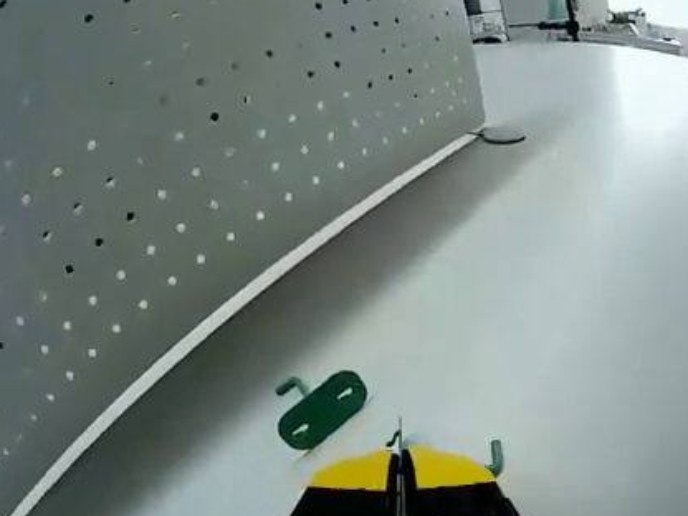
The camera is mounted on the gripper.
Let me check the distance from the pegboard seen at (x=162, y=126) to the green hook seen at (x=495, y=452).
0.240 meters

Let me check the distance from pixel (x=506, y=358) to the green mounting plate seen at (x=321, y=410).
0.088 meters

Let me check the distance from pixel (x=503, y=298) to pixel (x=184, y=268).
0.198 meters

